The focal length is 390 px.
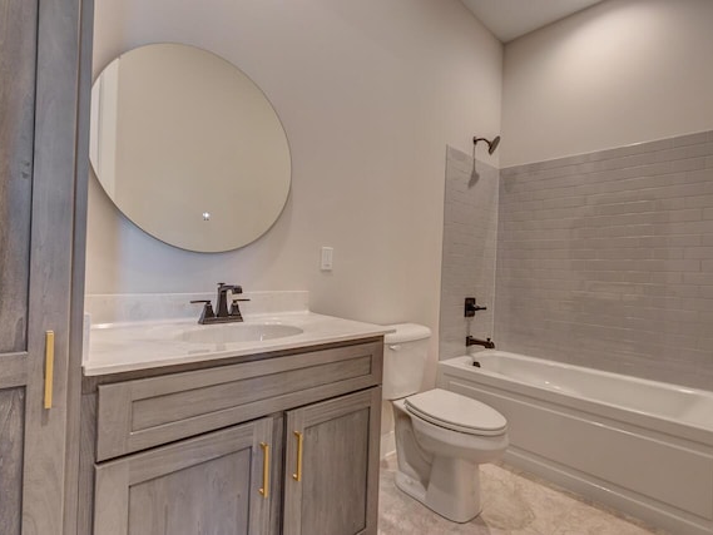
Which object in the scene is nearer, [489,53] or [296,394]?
[296,394]

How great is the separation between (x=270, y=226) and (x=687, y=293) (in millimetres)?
2332

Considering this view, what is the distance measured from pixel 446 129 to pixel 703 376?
2062 mm

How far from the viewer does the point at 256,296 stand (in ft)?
5.33

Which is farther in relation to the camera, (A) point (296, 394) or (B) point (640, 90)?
(B) point (640, 90)

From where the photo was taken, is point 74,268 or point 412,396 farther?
point 412,396

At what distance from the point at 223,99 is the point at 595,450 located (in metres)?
2.37

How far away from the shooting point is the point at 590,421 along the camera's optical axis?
1.94 metres

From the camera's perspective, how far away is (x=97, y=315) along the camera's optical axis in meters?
1.26

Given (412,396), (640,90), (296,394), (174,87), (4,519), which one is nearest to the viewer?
(4,519)

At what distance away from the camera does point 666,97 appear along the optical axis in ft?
7.46

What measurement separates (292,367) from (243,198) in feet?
2.58

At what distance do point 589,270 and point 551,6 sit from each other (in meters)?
1.79

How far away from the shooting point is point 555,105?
273 cm

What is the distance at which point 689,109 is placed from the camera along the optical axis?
2191 millimetres

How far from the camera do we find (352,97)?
2.00 metres

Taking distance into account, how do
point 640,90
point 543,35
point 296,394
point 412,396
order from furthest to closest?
point 543,35 > point 640,90 > point 412,396 > point 296,394

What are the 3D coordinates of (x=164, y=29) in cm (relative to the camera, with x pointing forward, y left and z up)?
(138, 68, 84)

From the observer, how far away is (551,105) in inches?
108

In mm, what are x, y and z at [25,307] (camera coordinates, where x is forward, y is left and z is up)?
(726, 612, -74)

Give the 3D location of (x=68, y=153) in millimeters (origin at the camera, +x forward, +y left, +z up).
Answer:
(753, 554, 219)

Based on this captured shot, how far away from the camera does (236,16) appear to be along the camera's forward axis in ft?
5.08

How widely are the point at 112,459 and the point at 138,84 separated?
1167 millimetres
